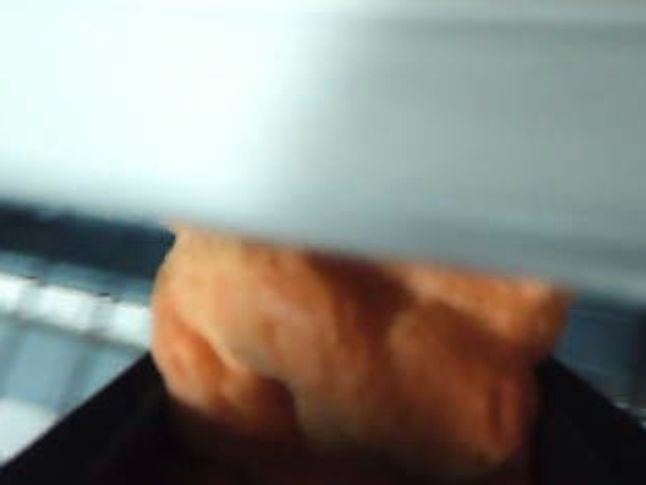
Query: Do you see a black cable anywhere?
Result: nope
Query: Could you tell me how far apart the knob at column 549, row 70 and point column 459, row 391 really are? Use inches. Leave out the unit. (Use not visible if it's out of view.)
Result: not visible
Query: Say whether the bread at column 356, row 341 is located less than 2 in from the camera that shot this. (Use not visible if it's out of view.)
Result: nope
